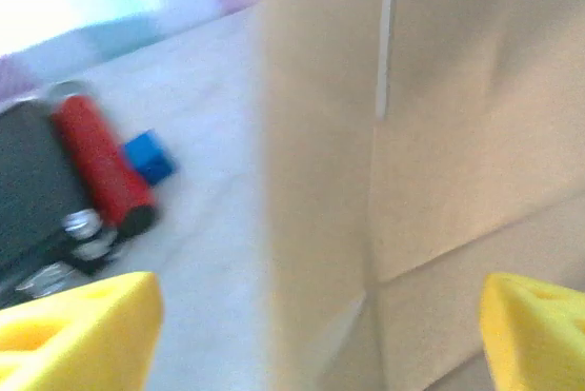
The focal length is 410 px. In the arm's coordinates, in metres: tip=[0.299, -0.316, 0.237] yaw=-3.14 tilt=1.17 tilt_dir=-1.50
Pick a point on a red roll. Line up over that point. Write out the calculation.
Red roll: at (123, 198)
Going straight down, the gripper lands: below the image
Offset right in the image ≈ -0.196 m
Offset up in the image ≈ 0.158 m
Image right, in the arm's axes = (cos(yaw), sin(yaw)) = (cos(-3.14), sin(-3.14)) = (-1.000, -0.002)
Image up, in the arm's axes = (-sin(yaw), cos(yaw)) = (0.002, -1.000)
Move = offset right × image right + offset up × image up = -0.196 × (-1.000, -0.002) + 0.158 × (0.002, -1.000) = (0.196, -0.158) m
Target = tip + move = (0.299, -0.316) + (0.196, -0.158) = (0.495, -0.474) m
Distance to move = √(0.196² + (-0.158)²) = 0.252 m
Lined up before moving (within 0.02 m)? 0.252 ≥ 0.02, so no
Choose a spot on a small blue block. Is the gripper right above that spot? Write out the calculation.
Small blue block: at (146, 156)
Going straight down, the gripper lands: below the image
Offset right in the image ≈ -0.191 m
Offset up in the image ≈ 0.207 m
Image right, in the arm's axes = (cos(yaw), sin(yaw)) = (cos(-3.14), sin(-3.14)) = (-1.000, -0.002)
Image up, in the arm's axes = (-sin(yaw), cos(yaw)) = (0.002, -1.000)
Move = offset right × image right + offset up × image up = -0.191 × (-1.000, -0.002) + 0.207 × (0.002, -1.000) = (0.191, -0.207) m
Target = tip + move = (0.299, -0.316) + (0.191, -0.207) = (0.490, -0.523) m
Distance to move = √(0.191² + (-0.207)²) = 0.282 m
Lined up (within 0.02 m)? 0.282 ≥ 0.02, so no
